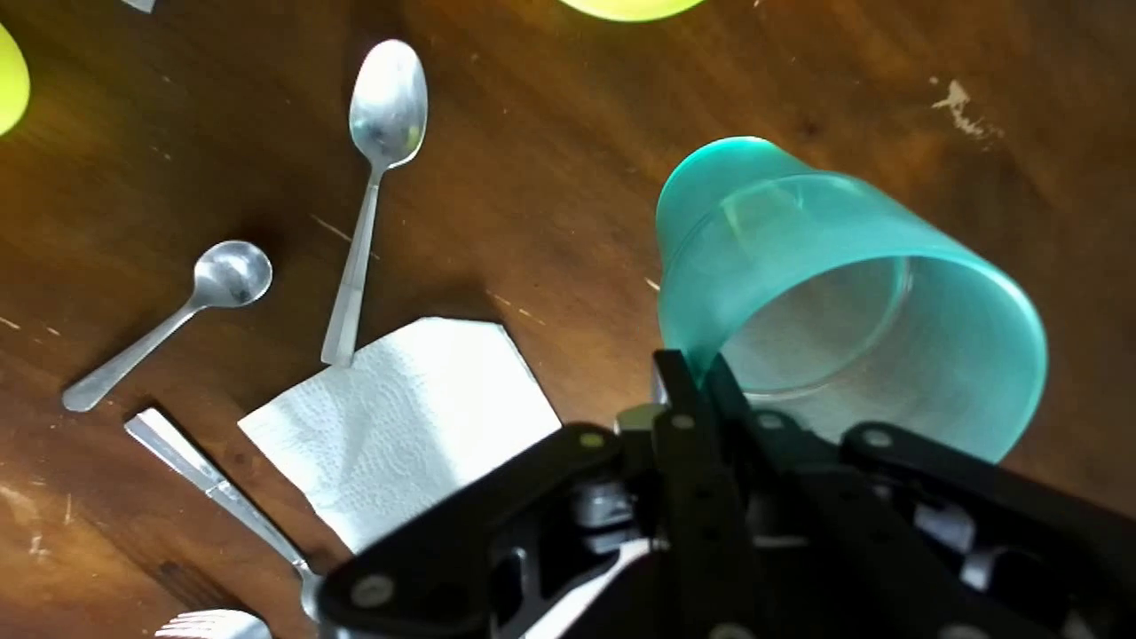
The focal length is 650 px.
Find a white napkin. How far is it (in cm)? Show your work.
Position in the image: (400, 424)
Edge pixels: (298, 486), (518, 351)
Apparent size = √((518 − 298)² + (486 − 351)²) = 258 px
True size ≈ 14.5 cm
Distance = focal length × true size ÷ apparent size = 650 × 14.5 ÷ 258 = 36.5 cm
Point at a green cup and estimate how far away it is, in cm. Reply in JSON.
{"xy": [870, 325], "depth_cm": 20.6}
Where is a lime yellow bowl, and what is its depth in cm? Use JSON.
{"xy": [13, 67], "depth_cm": 25.8}
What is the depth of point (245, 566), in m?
0.38
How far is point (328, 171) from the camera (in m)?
0.31
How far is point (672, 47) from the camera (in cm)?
31.7
